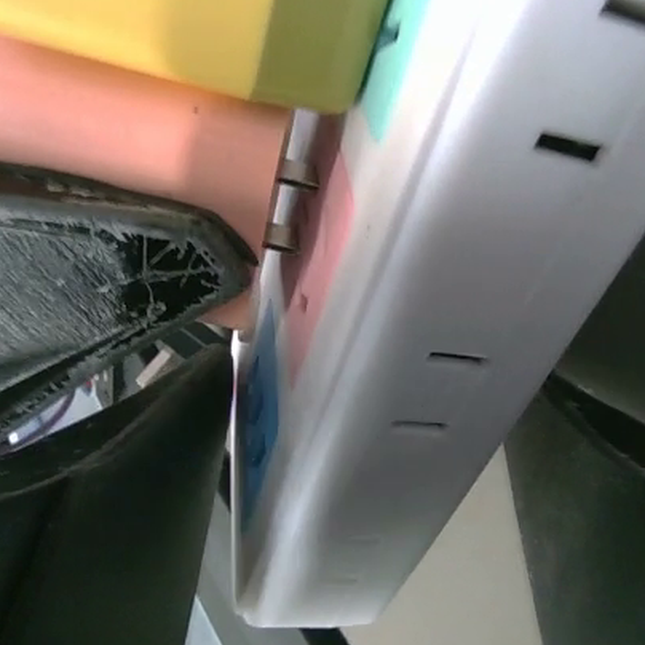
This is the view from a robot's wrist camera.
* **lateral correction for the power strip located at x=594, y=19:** Right.
